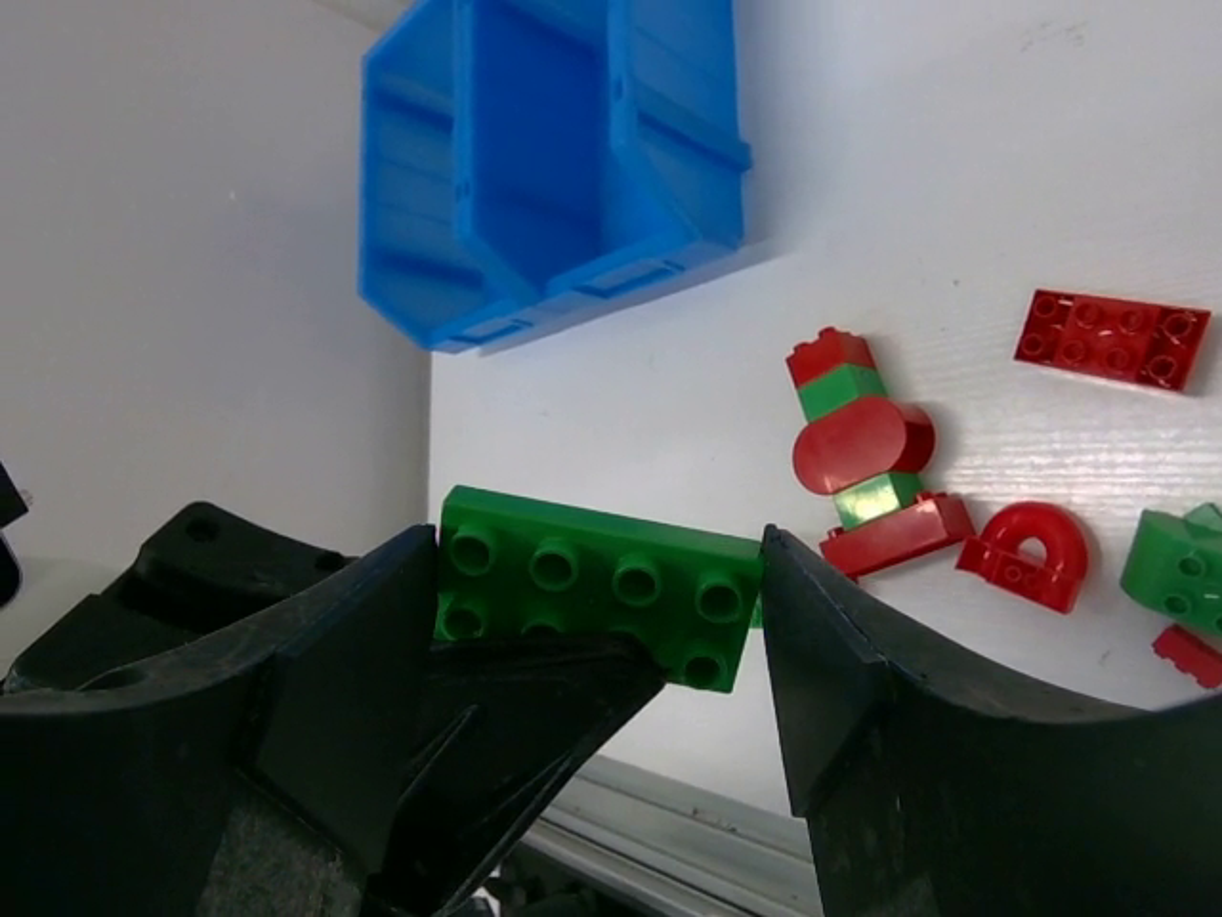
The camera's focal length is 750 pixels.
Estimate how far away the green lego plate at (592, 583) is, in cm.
14.2
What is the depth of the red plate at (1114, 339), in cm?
30.0
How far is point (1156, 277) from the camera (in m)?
0.30
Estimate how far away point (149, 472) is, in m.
0.60
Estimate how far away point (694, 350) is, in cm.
47.9
